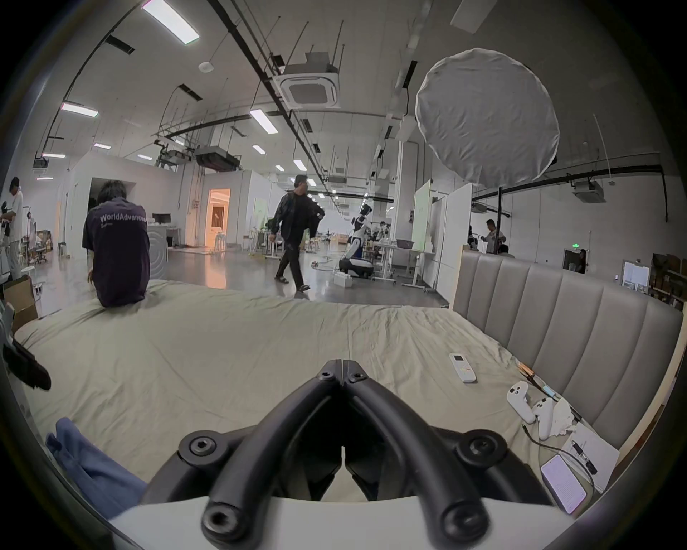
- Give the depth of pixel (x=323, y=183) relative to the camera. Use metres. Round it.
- 7.0 m
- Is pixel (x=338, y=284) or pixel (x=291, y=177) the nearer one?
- Pixel (x=338, y=284)
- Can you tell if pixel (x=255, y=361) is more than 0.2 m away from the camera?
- Yep
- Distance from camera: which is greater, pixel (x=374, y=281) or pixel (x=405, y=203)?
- Pixel (x=405, y=203)
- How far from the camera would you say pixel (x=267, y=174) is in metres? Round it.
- 6.9 m
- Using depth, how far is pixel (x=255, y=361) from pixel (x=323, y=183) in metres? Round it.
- 7.5 m
